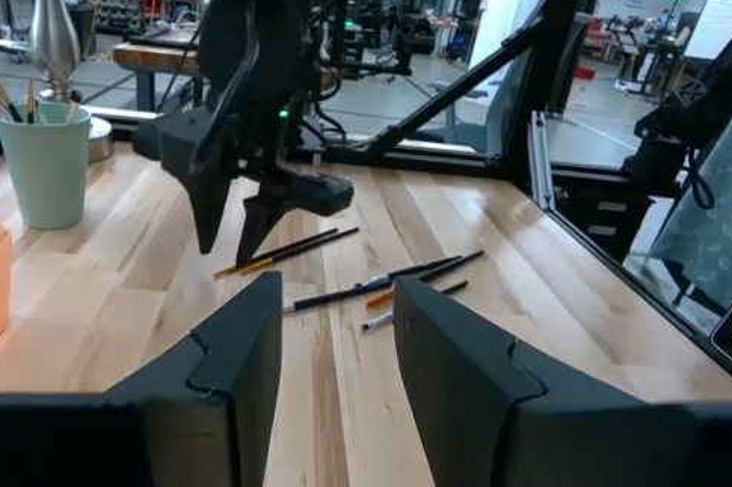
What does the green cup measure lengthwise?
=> roughly 0.124 meters
